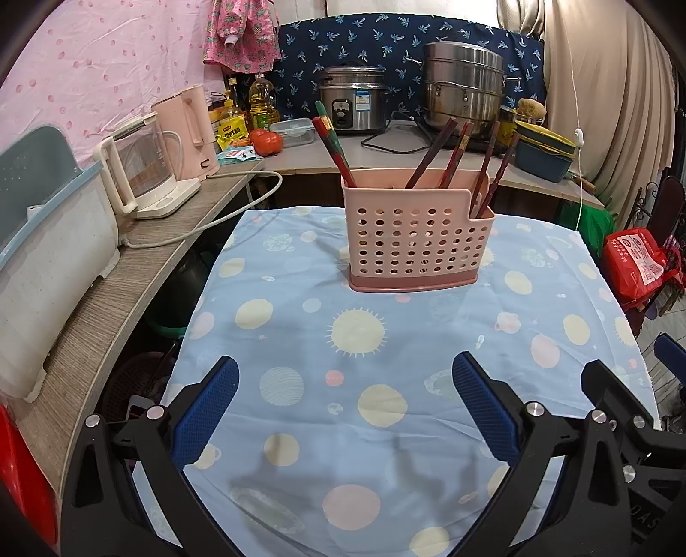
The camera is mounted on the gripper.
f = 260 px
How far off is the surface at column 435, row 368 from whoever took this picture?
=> 0.260 m
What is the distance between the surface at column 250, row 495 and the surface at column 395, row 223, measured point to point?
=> 0.317 m
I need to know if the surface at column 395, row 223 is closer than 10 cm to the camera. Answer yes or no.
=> No
